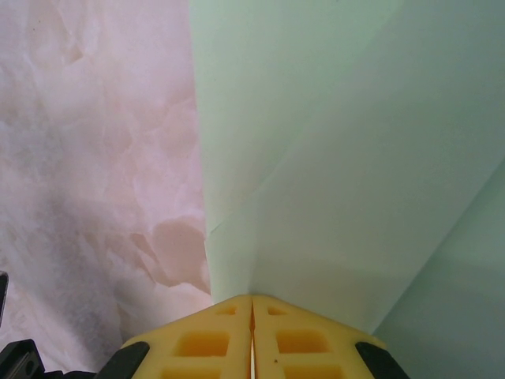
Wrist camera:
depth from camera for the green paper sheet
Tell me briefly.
It's 0.065 metres away.
